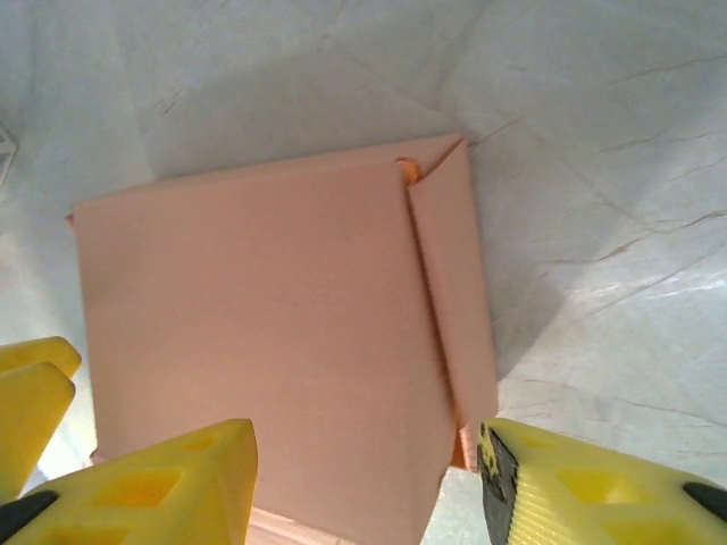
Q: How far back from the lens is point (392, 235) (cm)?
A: approx. 10.8 cm
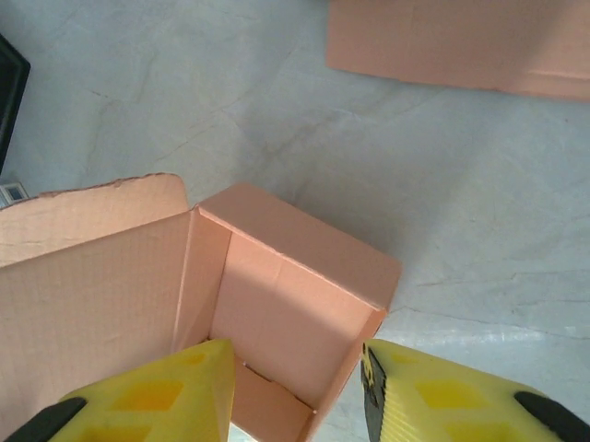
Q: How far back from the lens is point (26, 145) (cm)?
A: approx. 33.1 cm
